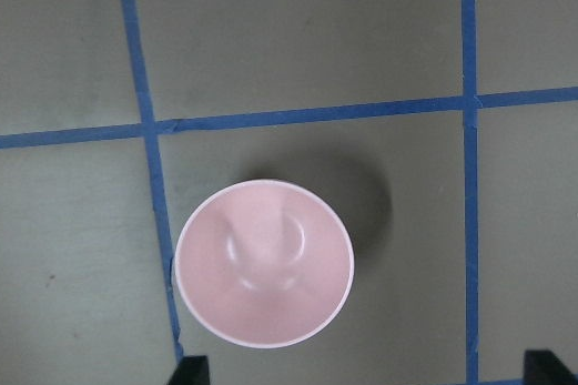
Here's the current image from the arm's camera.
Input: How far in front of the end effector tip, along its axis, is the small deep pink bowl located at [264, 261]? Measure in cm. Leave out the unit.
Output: 23.2
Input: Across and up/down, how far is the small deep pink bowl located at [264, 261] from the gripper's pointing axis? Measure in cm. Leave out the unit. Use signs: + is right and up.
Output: (-6.1, -2.9)
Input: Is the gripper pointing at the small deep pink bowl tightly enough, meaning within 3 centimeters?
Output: no
